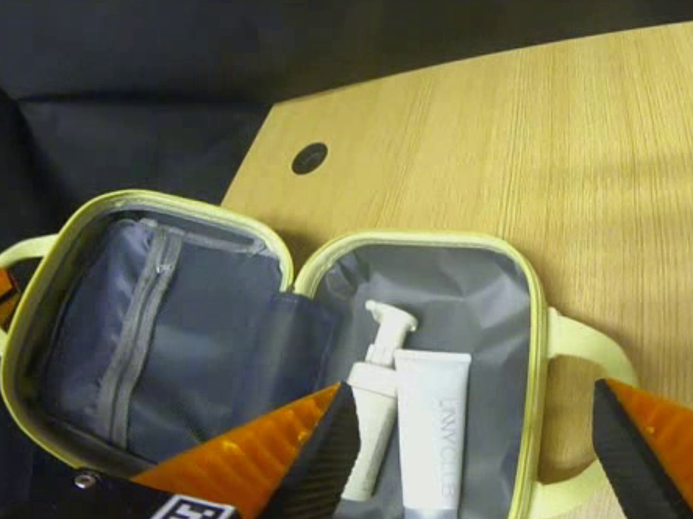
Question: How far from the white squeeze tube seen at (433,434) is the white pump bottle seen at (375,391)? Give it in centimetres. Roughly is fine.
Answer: 6 centimeters

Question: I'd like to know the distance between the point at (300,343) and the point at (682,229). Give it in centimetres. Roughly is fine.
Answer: 34 centimeters

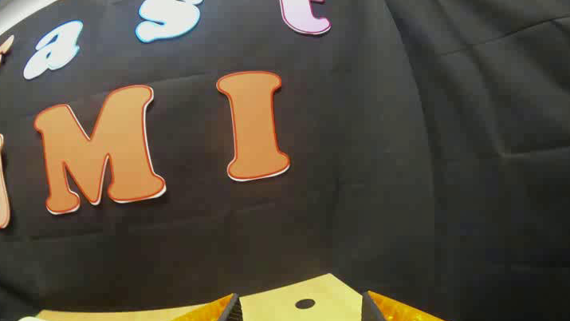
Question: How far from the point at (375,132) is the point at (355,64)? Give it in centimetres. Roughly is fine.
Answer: 27 centimeters

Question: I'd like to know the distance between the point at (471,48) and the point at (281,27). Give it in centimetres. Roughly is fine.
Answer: 58 centimeters

